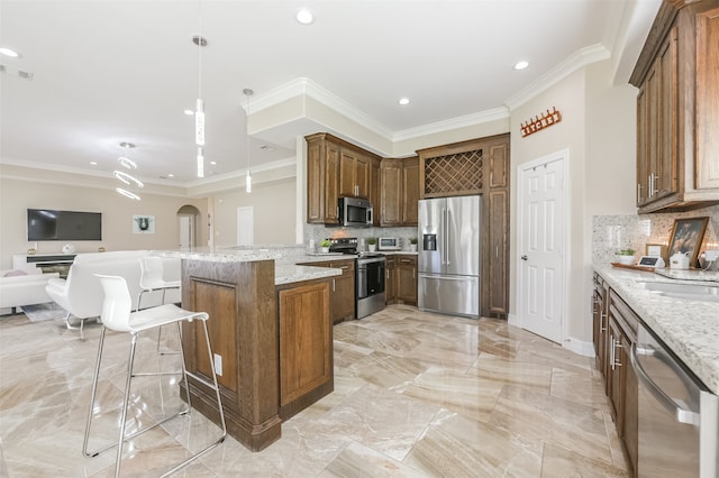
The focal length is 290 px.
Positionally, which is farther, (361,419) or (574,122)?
(574,122)

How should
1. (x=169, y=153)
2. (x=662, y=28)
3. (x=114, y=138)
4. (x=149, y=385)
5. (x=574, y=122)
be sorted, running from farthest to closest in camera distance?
1. (x=169, y=153)
2. (x=114, y=138)
3. (x=574, y=122)
4. (x=149, y=385)
5. (x=662, y=28)

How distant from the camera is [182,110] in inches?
166

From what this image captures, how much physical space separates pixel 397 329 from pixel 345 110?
10.0 feet

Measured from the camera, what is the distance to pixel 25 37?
8.64 ft

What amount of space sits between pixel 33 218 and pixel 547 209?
1044 centimetres

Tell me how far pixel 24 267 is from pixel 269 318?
334 inches

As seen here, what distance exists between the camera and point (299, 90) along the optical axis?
3.46m

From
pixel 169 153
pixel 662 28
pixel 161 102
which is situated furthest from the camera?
pixel 169 153

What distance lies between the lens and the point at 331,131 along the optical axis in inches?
157

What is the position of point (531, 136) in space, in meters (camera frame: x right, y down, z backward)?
(2.11, -1.26, -3.59)

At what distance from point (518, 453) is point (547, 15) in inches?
126

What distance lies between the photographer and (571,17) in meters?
2.43

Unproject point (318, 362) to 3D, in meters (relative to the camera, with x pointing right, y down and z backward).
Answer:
(-0.30, 0.91, -2.15)

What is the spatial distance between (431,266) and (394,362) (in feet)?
6.79

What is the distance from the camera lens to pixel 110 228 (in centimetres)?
816

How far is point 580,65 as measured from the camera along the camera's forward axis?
295 centimetres

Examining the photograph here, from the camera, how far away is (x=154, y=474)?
1487 mm

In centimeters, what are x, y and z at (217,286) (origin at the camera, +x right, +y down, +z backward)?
(-91, 31, -189)

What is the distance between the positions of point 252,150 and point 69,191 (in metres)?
5.32

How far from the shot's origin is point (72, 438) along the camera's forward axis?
5.82 ft

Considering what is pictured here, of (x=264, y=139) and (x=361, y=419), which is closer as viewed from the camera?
(x=361, y=419)

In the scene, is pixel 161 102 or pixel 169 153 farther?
pixel 169 153
